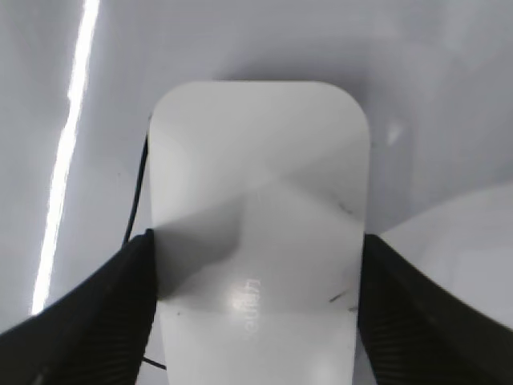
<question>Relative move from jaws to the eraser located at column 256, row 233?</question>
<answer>0.0in right; 0.6in up; 0.3in back.</answer>
